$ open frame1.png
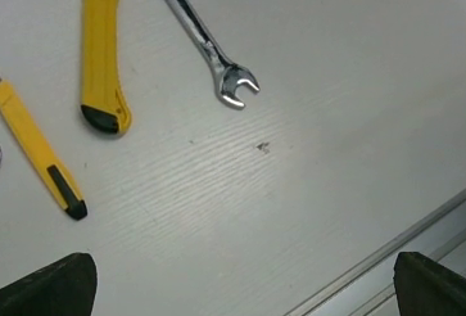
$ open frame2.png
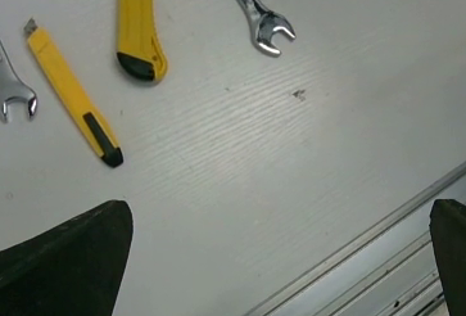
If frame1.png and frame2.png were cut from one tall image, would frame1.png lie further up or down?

Up.

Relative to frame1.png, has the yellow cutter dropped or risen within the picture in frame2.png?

Risen.

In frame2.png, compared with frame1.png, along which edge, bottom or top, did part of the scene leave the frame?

Top.

